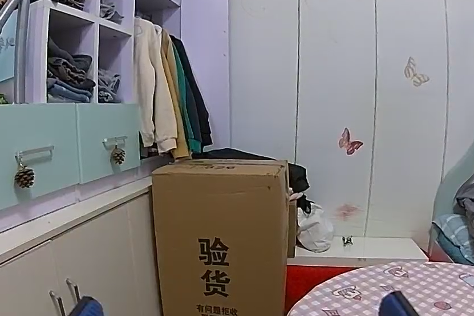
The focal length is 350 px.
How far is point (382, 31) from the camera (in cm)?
151.0
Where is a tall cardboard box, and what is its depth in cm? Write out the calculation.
Position in the image: (219, 214)
Edge pixels: (158, 270), (285, 270)
Size in the image = 285 − 158 = 127 px
True size ≈ 44.8 cm
Distance = focal length × true size / size in the image = 350 × 44.8 / 127 = 123.5 cm
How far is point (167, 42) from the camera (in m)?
1.319
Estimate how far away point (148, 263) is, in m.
1.194
